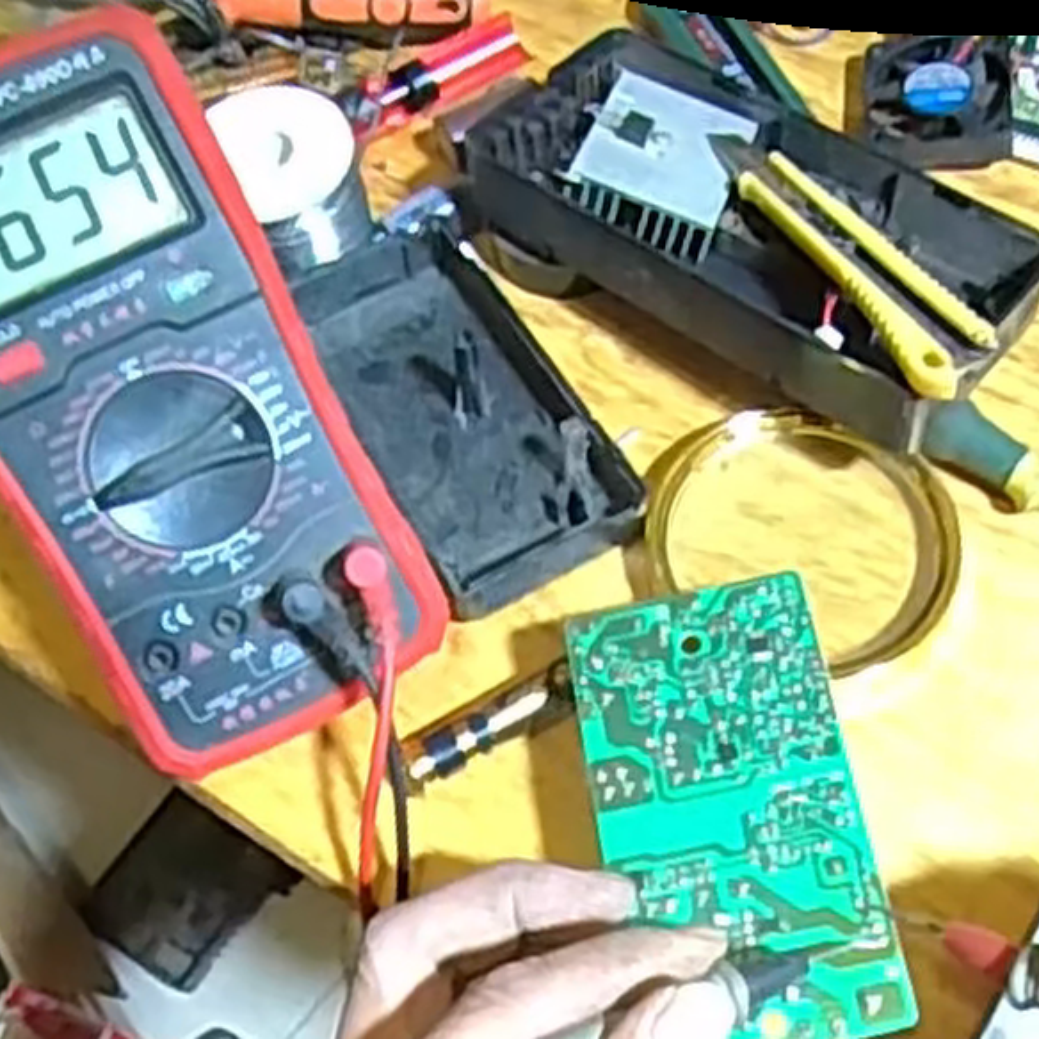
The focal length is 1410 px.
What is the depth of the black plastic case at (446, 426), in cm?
43.1
